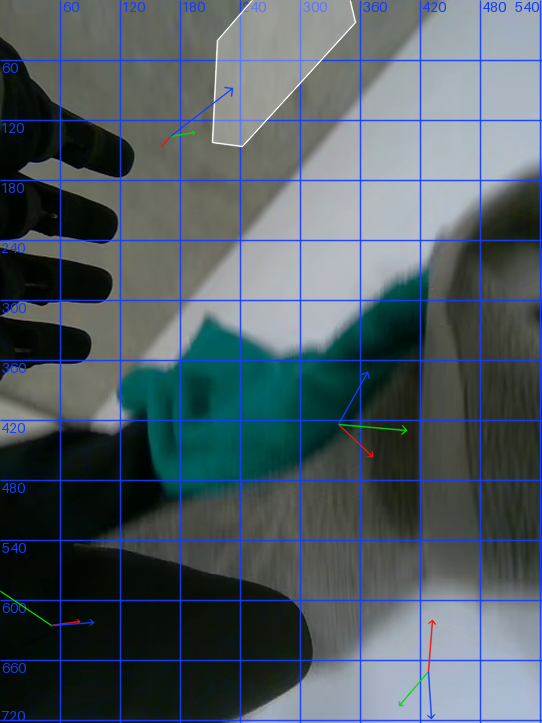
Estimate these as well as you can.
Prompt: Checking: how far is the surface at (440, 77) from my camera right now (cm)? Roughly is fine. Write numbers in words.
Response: Forty-seven centimetres.

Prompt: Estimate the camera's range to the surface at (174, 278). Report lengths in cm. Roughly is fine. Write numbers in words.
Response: Seventy-nine centimetres.

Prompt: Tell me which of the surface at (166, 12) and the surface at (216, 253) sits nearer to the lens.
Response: The surface at (166, 12).

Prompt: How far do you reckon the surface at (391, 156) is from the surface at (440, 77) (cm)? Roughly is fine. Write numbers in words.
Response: Ten centimetres.

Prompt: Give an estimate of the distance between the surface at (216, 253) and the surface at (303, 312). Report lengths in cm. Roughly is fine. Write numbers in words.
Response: Thirty-three centimetres.

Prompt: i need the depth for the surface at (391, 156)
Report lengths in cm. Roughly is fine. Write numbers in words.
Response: Forty-eight centimetres.

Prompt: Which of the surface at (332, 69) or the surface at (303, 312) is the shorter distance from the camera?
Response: The surface at (303, 312).

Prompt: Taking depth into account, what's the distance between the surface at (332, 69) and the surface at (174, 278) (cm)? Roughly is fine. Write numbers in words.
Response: Forty centimetres.

